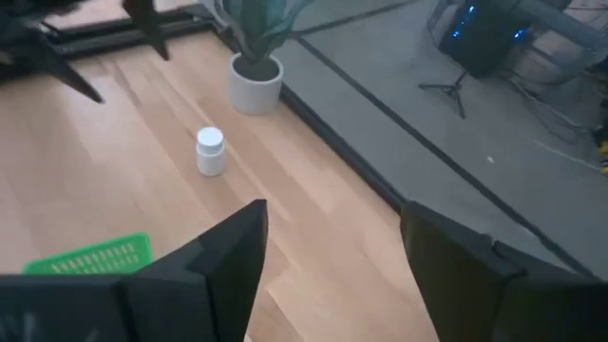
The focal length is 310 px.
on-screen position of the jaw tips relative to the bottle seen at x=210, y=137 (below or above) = below
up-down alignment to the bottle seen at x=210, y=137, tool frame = down 5.1 cm
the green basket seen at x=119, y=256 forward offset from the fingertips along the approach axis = 20.3 cm
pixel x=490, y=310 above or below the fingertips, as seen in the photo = below
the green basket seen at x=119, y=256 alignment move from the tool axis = left 22.5 cm, down 16.2 cm
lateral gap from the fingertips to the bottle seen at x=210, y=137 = left 14.1 cm
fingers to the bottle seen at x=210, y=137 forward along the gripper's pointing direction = 32.4 cm
